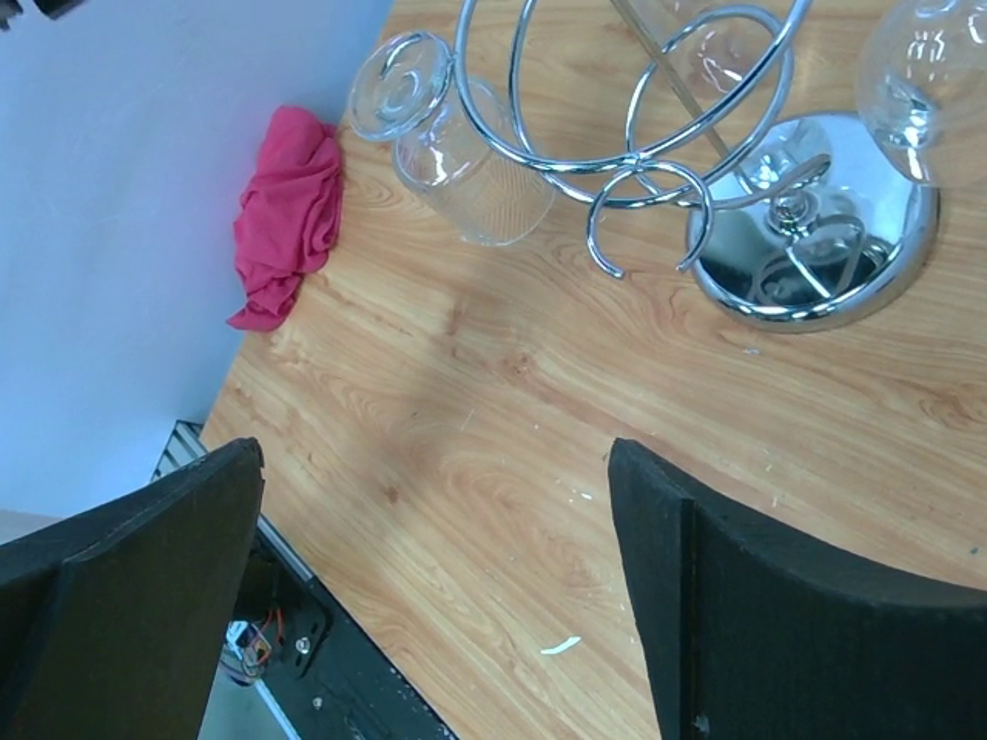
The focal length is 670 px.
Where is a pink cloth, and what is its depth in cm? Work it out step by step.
Location: (286, 224)
Edge pixels: (259, 330), (315, 117)
Apparent span = sqrt((315 - 259)**2 + (330 - 117)**2) = 220 px
Physical span ~ 25.9 cm
Depth = focal length * physical span / apparent span = 670 * 25.9 / 220 = 78.9 cm
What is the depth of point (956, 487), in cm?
34.7
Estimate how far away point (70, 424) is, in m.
0.789
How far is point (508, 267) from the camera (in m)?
0.582
